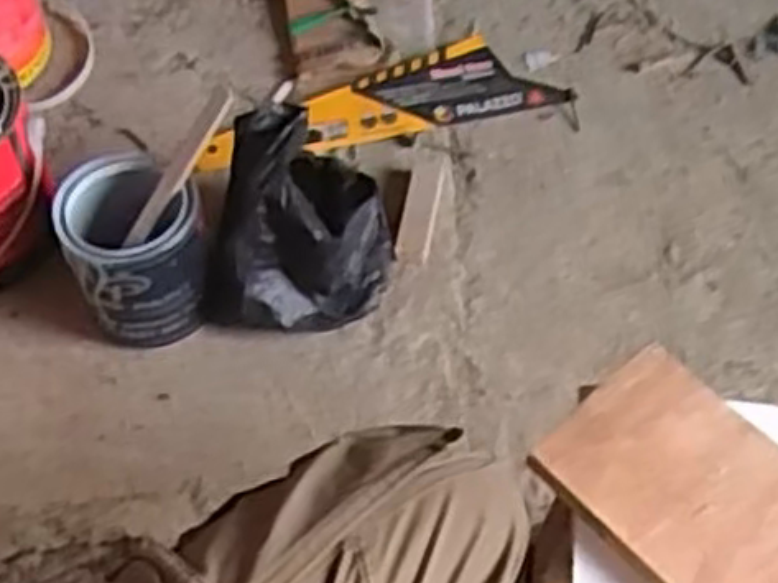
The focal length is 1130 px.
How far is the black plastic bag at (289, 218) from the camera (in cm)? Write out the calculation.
Edges: (299, 105), (299, 334)
Physical span ≈ 18.8 cm
Span in pixels = 334 − 105 = 229 px
Distance = focal length × physical span / span in pixels = 1130 × 18.8 / 229 = 92.8 cm
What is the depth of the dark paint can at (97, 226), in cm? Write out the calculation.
Edges: (130, 152), (130, 348)
Physical span ≈ 15.7 cm
Span in pixels = 348 − 152 = 196 px
Distance = focal length × physical span / span in pixels = 1130 × 15.7 / 196 = 90.5 cm
